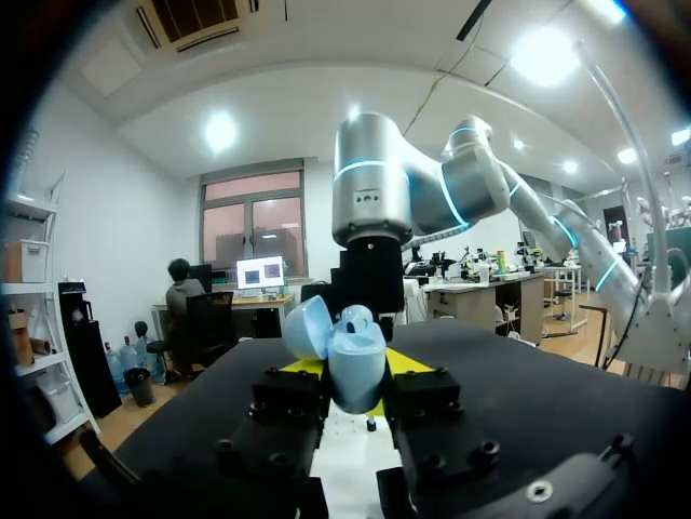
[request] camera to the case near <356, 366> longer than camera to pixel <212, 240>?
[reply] nope
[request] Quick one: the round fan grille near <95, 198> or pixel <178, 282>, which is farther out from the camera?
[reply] not in this picture
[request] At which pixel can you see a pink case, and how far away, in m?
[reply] not in frame
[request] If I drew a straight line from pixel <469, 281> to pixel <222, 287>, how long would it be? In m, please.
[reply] roughly 2.71 m
